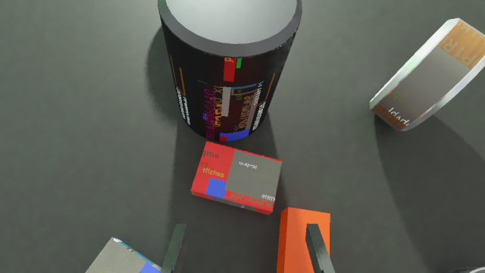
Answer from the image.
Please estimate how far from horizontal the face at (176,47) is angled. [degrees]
90 deg.
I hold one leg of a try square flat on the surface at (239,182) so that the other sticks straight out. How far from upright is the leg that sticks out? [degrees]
0 deg.
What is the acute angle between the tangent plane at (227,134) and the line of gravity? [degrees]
0 deg.
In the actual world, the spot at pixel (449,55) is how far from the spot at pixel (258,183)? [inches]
5.8 inches.
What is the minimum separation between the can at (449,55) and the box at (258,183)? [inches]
3.3 inches.
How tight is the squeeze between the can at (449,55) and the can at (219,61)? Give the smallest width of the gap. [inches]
3.0 inches.
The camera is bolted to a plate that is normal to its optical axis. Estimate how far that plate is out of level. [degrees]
24 deg.
